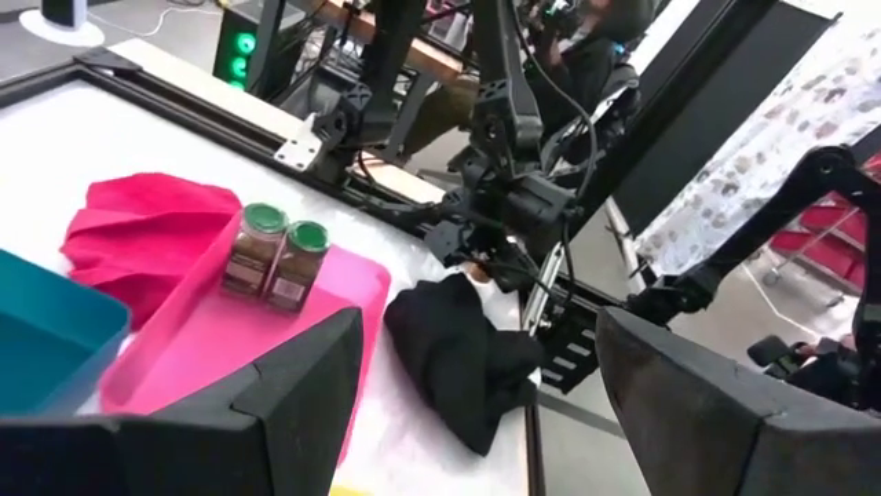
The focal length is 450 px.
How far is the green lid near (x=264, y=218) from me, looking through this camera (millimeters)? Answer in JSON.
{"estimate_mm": 439}
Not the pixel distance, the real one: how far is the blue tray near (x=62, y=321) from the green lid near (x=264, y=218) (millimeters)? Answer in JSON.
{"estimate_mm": 185}
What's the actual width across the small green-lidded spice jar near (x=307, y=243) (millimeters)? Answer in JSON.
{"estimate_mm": 39}
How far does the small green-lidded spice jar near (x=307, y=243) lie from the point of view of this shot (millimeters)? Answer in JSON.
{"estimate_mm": 444}
